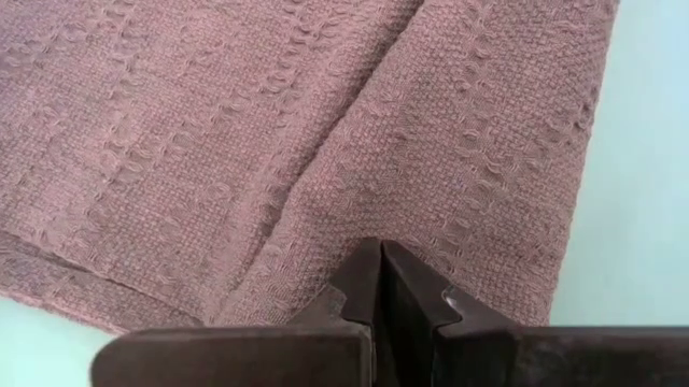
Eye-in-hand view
From the viewpoint of this shot, is the spot at (396, 185) under 0.2 metres away?
Yes
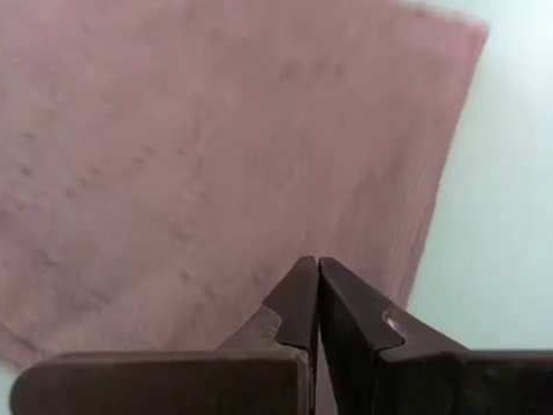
From the viewpoint of this shot, is the spot at (364, 367) under 0.03 metres away?
No
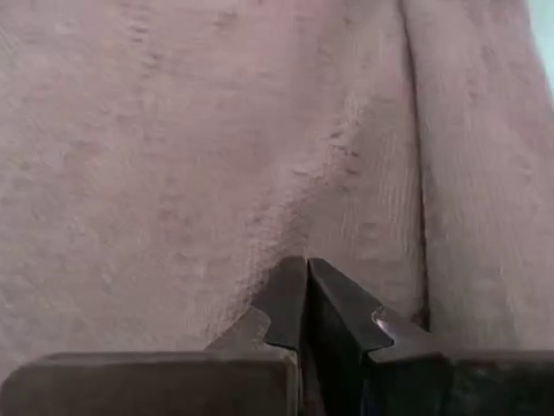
From the viewpoint of this shot, is the spot at (174, 140) under 0.2 metres away?
Yes
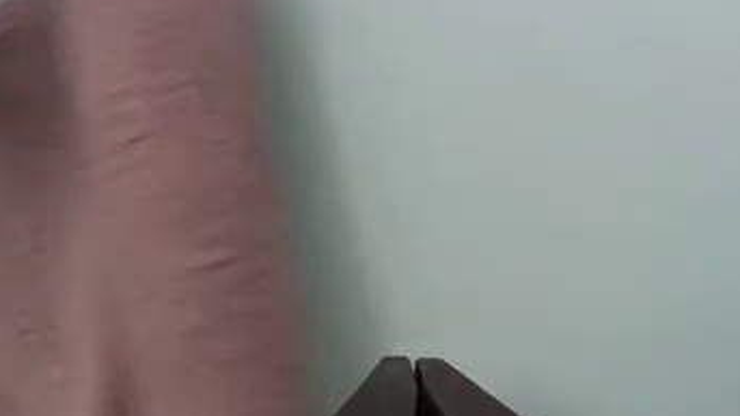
From the viewpoint of this shot, is the spot at (447, 302) under 0.3 metres away?
Yes
